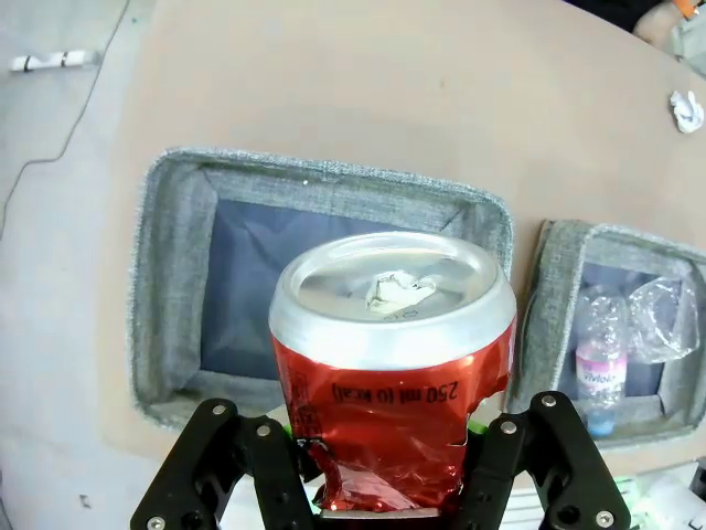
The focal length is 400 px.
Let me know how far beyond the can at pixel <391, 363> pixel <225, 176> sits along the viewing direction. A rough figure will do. Something like 26 centimetres.
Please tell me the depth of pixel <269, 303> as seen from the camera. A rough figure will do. 36 centimetres from the camera.
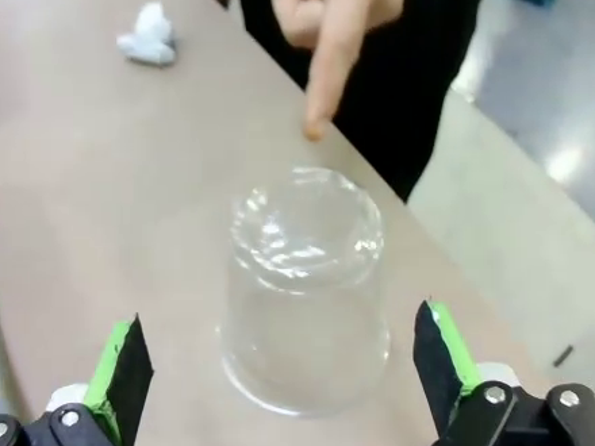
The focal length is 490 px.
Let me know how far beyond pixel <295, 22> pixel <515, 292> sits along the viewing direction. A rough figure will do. Something like 101 centimetres.
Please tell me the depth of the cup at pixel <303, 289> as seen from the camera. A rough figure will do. 17 centimetres from the camera.
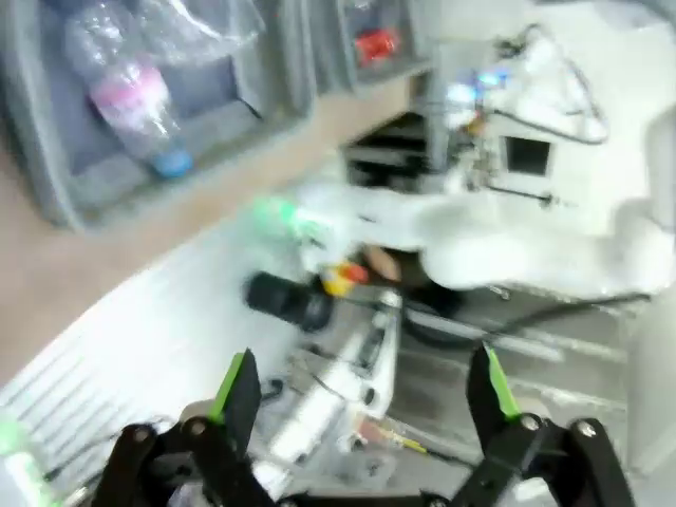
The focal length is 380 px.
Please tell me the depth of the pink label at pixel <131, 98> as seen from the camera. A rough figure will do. 24 centimetres from the camera.
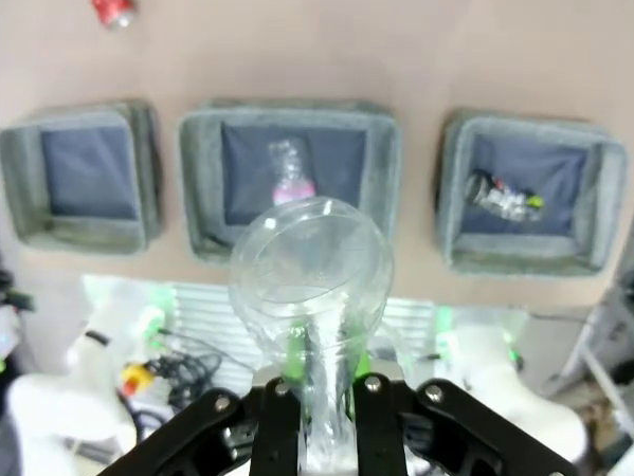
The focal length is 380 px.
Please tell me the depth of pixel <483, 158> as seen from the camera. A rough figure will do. 52 centimetres from the camera.
